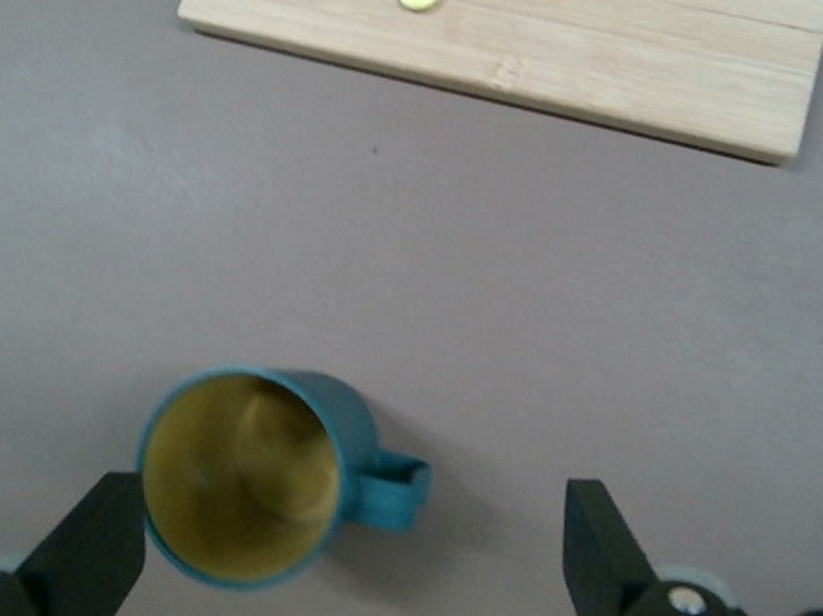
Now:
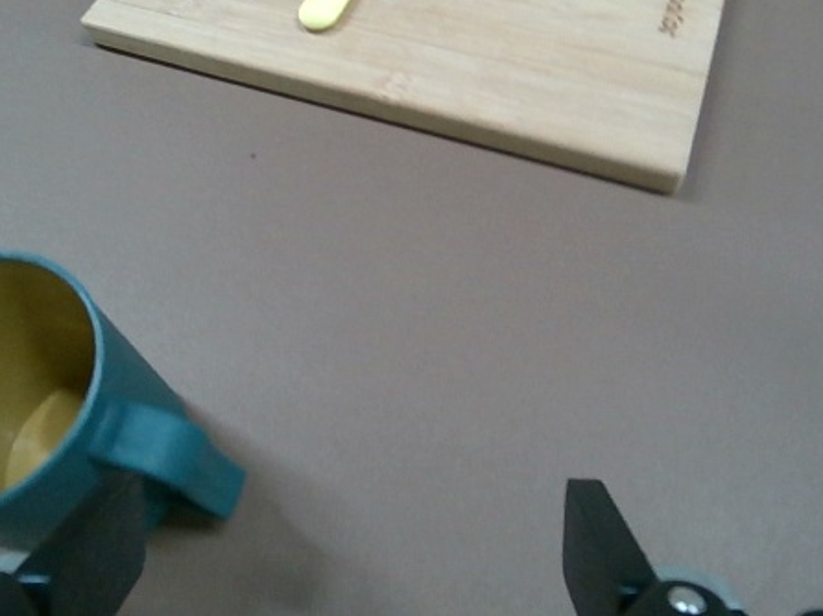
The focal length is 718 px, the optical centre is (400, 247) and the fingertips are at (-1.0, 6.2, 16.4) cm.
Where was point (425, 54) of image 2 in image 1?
[532, 30]
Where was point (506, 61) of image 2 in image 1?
[616, 33]
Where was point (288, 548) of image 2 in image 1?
[471, 511]
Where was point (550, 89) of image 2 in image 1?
[663, 64]
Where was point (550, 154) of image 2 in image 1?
[661, 133]
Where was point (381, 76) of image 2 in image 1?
[491, 61]
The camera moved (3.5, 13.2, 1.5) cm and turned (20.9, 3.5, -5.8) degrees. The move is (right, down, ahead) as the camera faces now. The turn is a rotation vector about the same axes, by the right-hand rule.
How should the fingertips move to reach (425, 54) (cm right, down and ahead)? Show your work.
Match in image 1: (532, 30)
Lens distortion: small
Corrected for the turn = (532, 30) rotated by (-20.9, -3.5, 5.8) degrees = (490, 310)
Parallax in y = 310 - 54 = 256 px
Pixels from centre = 310 - 247 = 63 px
Depth = (focal length * move down - pixels from centre * move ahead) / parallax = (718 * 13.2 - 63 * 1.5) / 256 = (9477.6 - 94.5) / 256 = 9383.1 / 256 = 36.7 cm
Right of the camera = (x - centre x) * depth / focal length = (425 - 400) * 36.7 / 718 = 1.3 cm
Down from the camera = (y - centre y) * depth / focal length = (54 - 247) * 36.7 / 718 = -9.9 cm
Offset = (right, down, depth) - fingertips = (1.3, -9.9, 36.7) - (-1.0, 6.2, 16.4) = (2.3, -16.1, 20.3) cm
If I closed now, would that point be between the fingertips? no
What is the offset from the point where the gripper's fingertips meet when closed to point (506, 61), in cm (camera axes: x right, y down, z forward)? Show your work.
Match in image 1: (616, 33)
Lens distortion: small
Corrected for the turn = (616, 33) rotated by (-20.9, -3.5, 5.8) degrees = (569, 321)
Parallax in y = 321 - 61 = 260 px
Pixels from centre = 321 - 247 = 74 px
Depth = (focal length * move down - pixels from centre * move ahead) / parallax = (718 * 13.2 - 74 * 1.5) / 260 = (9477.6 - 111) / 260 = 9366.6 / 260 = 36.0 cm
Right of the camera = (x - centre x) * depth / focal length = (506 - 400) * 36.0 / 718 = 5.3 cm
Down from the camera = (y - centre y) * depth / focal length = (61 - 247) * 36.0 / 718 = -9.3 cm
Offset = (right, down, depth) - fingertips = (5.3, -9.3, 36.0) - (-1.0, 6.2, 16.4) = (6.3, -15.5, 19.6) cm
If I closed now, would that point be between the fingertips? no
